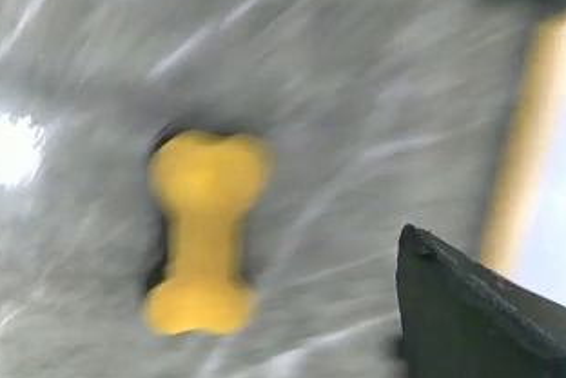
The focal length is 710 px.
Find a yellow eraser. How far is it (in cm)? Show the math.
Position in the image: (209, 179)
Opposite edges: (205, 331), (210, 134)
Span in pixels = √((210 - 205)² + (331 - 134)²) = 197 px
True span ≈ 7.1 cm
Distance = focal length · true span / span in pixels = 710 · 7.1 / 197 = 25.6 cm
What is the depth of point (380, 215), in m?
0.272
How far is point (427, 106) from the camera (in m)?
0.260
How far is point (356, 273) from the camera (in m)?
0.279
